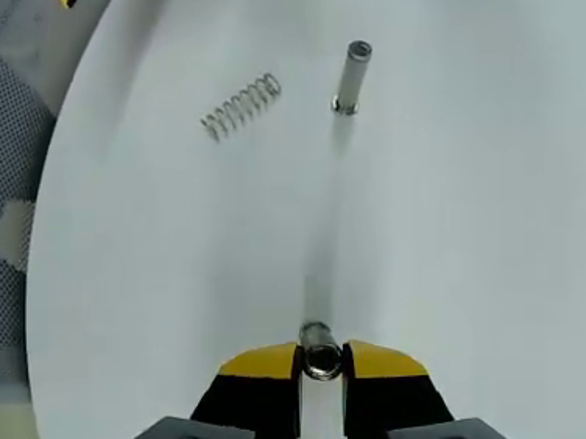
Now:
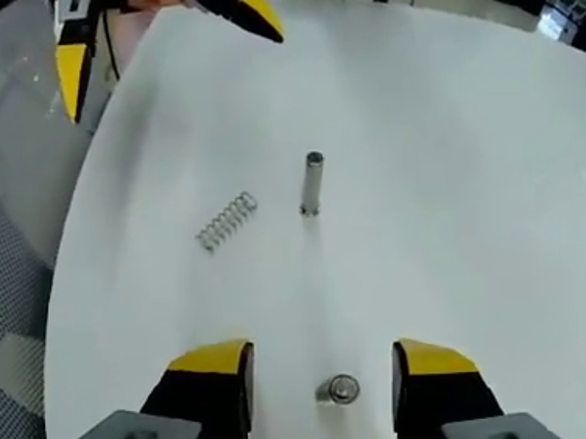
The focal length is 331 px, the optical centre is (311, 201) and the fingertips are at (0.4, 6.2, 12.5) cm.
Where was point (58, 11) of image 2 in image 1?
out of view
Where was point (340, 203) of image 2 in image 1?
[384, 106]
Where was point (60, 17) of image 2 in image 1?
out of view
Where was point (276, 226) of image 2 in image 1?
[300, 119]
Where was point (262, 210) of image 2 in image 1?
[286, 98]
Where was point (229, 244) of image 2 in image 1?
[240, 132]
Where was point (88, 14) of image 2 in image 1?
out of view
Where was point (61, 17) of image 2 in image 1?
out of view
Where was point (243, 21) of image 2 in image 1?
out of view
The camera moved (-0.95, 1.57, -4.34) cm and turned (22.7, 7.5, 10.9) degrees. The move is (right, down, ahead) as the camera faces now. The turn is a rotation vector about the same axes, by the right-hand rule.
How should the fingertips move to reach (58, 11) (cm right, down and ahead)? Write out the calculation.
Same point in image 1: out of view, so can't triangulate
Estimated depth ≈ 14.3 cm
Right of the camera ≈ -16.8 cm
Down from the camera ≈ -12.6 cm
From the fingertips = (right, down, depth) - fingertips = (-16.8, -12.6, 14.3) - (0.4, 6.2, 12.5) = (-17.2, -18.8, 1.8) cm
Would closing now pinch that exact spot? no
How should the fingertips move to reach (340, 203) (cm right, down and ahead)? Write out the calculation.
Same point in image 1: (384, 106)
Lens distortion: too large to triangulate
Estimated depth ≈ 26.3 cm
Right of the camera = (x - centre x) * depth / focal length = (340 - 311) * 26.3 / 331 = 2.3 cm
Down from the camera = (y - centre y) * depth / focal length = (203 - 201) * 26.3 / 331 = 0.2 cm
From the fingertips = (right, down, depth) - fingertips = (2.3, 0.2, 26.3) - (0.4, 6.2, 12.5) = (1.9, -6.0, 13.8) cm
Would closing now pinch that exact spot? no
